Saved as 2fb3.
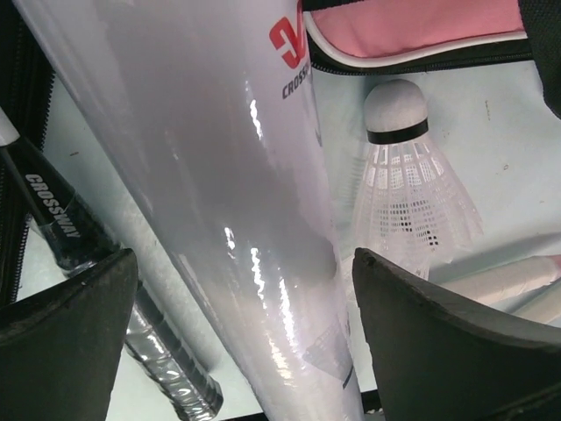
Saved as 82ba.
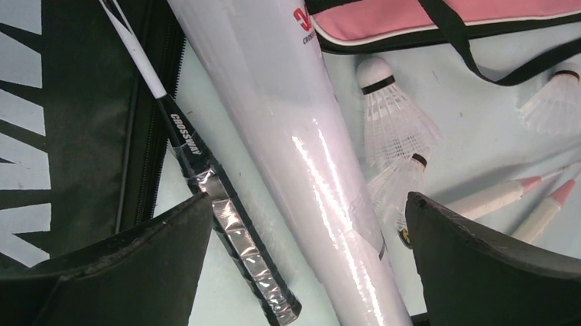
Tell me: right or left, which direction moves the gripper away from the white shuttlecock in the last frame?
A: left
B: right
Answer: A
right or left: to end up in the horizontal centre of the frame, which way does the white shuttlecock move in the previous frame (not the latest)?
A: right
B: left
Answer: B
